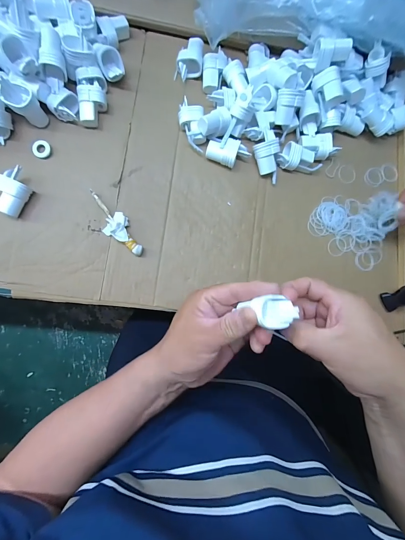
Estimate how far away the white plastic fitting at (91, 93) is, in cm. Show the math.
Opposite edges: (90, 66), (93, 128)
Actual size ≈ 8.5 cm
Apparent size = √((93 − 90)² + (128 − 66)²) = 62 px
Focal length ≈ 260 px
Distance = focal length × actual size / apparent size = 260 × 8.5 / 62 = 35.6 cm
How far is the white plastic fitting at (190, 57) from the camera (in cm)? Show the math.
Opposite edges: (190, 38), (185, 81)
Actual size ≈ 6.4 cm
Apparent size = √((190 − 185)² + (81 − 38)²) = 43 px
Distance = focal length × actual size / apparent size = 260 × 6.4 / 43 = 38.7 cm
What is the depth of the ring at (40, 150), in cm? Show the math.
Opposite edges: (31, 149), (51, 149)
Actual size ≈ 2.7 cm
Apparent size = 51 − 31 = 20 px
Distance = focal length × actual size / apparent size = 260 × 2.7 / 20 = 35.1 cm
